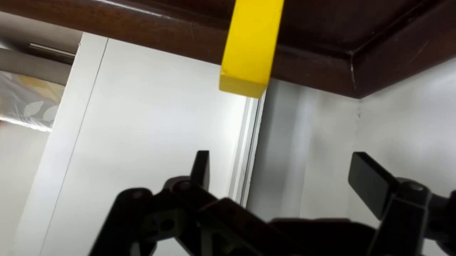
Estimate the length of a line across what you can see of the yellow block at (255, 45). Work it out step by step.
Real size: about 2.6 cm
Edge pixels: (227, 41), (274, 49)
Size in the image = sqrt((274 - 227)^2 + (49 - 41)^2) = 48 px
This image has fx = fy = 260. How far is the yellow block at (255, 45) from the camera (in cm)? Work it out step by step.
Depth = focal length * real size / size in the image = 260 * 2.6 / 48 = 14.1 cm
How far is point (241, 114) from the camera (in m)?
1.268
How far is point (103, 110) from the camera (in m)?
1.248
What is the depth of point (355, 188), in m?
0.154
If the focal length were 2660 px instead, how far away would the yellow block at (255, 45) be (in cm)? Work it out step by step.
Depth = focal length * real size / size in the image = 2660 * 2.6 / 48 = 144.1 cm
